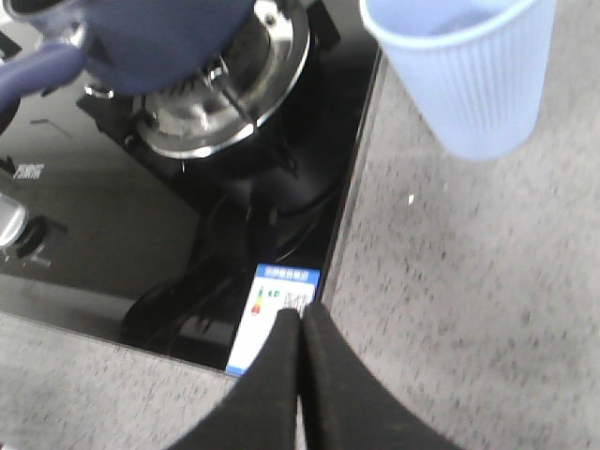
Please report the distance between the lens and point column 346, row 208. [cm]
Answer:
About 29.4 cm.
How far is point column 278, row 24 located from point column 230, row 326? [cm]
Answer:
Around 25.6 cm.
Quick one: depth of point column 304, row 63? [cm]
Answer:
35.9 cm.
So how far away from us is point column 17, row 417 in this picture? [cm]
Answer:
Roughly 33.8 cm.
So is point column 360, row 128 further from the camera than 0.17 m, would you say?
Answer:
yes
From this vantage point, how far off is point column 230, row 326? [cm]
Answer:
Estimated at 28.8 cm.
